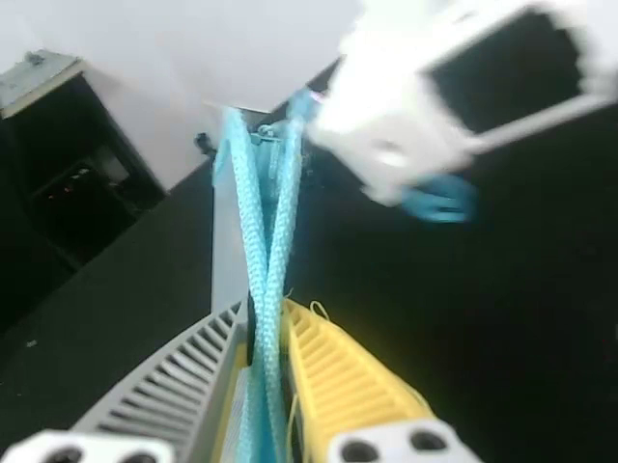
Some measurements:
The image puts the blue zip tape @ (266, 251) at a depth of 12.9 centimetres.
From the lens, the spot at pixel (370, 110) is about 12.7 centimetres away.
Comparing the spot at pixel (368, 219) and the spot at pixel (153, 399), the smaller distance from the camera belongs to the spot at pixel (153, 399).
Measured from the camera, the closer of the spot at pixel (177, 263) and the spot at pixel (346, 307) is the spot at pixel (346, 307).
